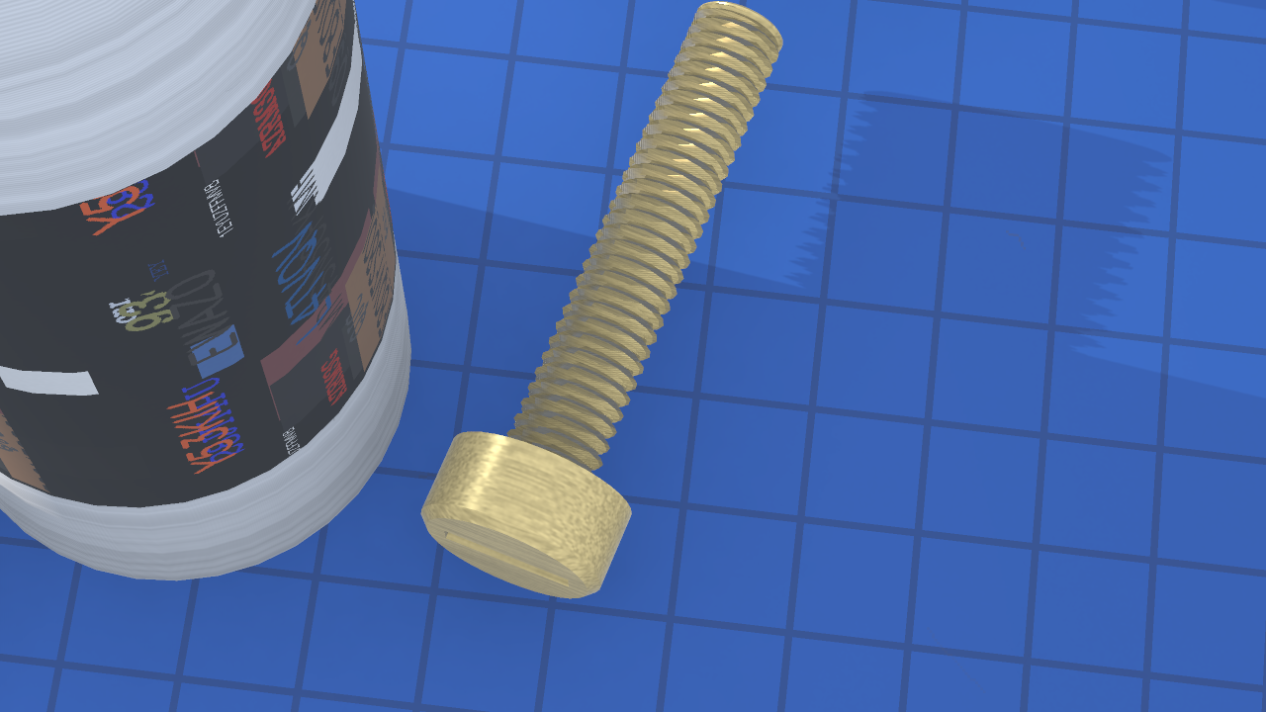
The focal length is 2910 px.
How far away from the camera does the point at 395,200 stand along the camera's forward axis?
0.489 metres

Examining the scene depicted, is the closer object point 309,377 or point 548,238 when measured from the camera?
point 309,377

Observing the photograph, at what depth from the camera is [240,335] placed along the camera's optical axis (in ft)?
1.248

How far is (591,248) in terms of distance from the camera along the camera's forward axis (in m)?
0.468

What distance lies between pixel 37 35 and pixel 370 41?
0.211 meters

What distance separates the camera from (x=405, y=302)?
18.62 inches

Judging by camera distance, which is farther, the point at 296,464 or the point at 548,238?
the point at 548,238

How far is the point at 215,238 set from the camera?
350 millimetres

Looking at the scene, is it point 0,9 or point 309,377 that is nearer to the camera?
point 0,9

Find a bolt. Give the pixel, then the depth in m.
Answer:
[606,328], 0.458 m

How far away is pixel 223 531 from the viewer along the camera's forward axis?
0.446 m

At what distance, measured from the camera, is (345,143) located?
14.65 inches

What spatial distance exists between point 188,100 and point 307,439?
0.120 meters

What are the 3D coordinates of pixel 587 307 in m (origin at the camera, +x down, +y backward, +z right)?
(-0.008, -0.459, -0.007)

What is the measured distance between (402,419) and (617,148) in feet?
0.197

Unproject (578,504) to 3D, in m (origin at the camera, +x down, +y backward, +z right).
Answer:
(0.023, -0.441, -0.008)

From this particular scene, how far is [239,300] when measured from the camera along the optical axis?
1.216 feet

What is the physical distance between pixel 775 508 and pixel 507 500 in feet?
0.173
